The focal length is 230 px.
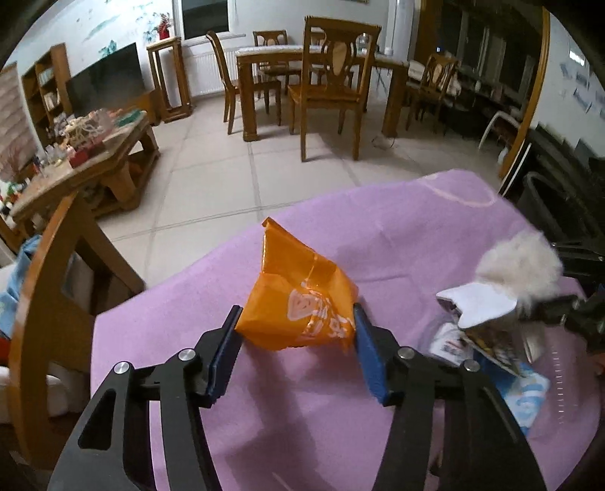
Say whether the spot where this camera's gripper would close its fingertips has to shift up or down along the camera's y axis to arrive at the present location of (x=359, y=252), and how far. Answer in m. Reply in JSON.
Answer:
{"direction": "up", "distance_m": 0.035}

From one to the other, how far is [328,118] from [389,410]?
2486 mm

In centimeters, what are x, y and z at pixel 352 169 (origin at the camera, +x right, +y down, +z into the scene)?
(38.3, -57.0, 149.7)

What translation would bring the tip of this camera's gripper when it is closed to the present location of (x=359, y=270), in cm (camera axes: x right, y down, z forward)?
(4.3, -2.3, 2.6)

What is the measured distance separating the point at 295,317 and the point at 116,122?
1978 millimetres

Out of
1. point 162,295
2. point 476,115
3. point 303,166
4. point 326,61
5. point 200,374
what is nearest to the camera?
point 200,374

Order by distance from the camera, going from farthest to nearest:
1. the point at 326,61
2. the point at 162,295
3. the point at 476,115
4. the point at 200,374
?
the point at 476,115 > the point at 326,61 > the point at 162,295 > the point at 200,374

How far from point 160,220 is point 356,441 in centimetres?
140.0

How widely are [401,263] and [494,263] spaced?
8.2 cm

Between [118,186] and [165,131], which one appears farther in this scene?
[165,131]

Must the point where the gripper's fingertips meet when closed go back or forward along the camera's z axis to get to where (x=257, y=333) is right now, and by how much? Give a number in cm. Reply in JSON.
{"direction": "back", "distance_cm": 3.2}

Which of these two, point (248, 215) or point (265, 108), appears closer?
point (248, 215)

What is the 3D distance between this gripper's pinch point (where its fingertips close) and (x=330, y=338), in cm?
3.5

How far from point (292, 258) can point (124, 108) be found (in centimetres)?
326.0

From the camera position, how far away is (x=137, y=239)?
1.103 m

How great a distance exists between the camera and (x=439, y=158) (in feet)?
5.733

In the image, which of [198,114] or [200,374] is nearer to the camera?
[200,374]

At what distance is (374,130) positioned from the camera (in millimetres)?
1969

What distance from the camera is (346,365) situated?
0.393 feet

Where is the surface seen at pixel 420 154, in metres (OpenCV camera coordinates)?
(1.098, -0.877, 1.742)

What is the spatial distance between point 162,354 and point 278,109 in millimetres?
2213

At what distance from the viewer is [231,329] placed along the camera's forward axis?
0.317 ft

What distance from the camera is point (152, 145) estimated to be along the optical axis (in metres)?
1.574

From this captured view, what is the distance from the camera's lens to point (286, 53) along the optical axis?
1168 millimetres

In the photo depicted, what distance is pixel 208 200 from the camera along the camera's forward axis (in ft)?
4.196

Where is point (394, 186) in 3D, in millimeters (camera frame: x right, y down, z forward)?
(97, -67, 213)

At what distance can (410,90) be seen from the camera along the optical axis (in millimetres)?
1961
